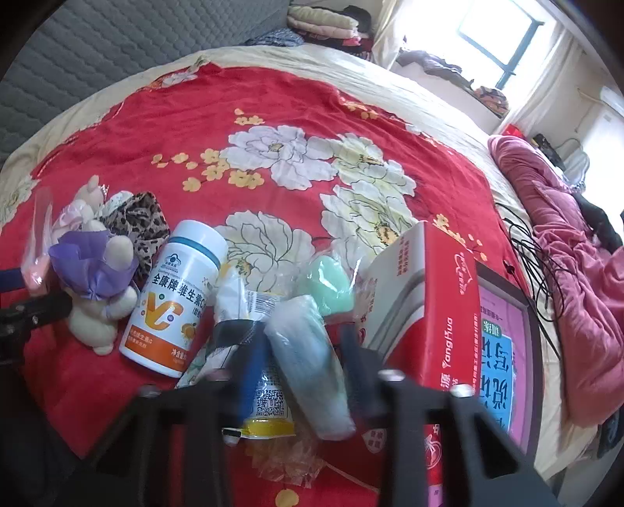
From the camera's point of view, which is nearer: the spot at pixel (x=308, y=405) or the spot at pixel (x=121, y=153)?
Of the two, the spot at pixel (x=308, y=405) and the spot at pixel (x=121, y=153), the one nearest the camera is the spot at pixel (x=308, y=405).
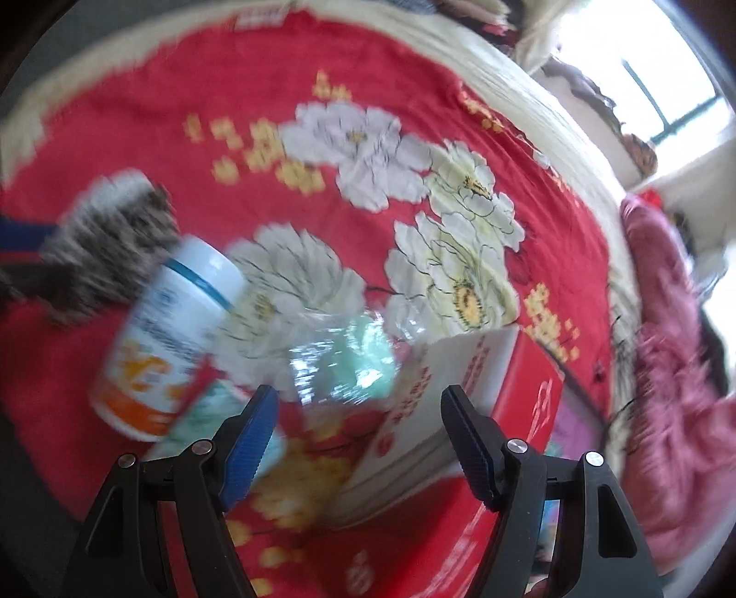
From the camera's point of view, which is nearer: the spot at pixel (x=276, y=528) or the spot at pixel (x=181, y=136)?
Of the two, the spot at pixel (x=276, y=528) and the spot at pixel (x=181, y=136), the one nearest the camera is the spot at pixel (x=276, y=528).
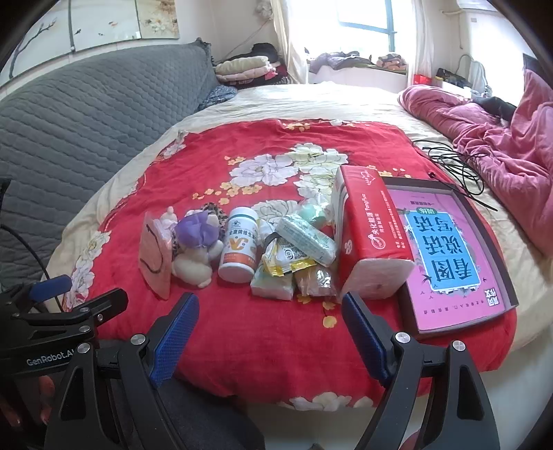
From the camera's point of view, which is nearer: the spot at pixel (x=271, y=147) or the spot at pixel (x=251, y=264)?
Of the two, the spot at pixel (x=271, y=147) and the spot at pixel (x=251, y=264), the one nearest the camera is the spot at pixel (x=251, y=264).
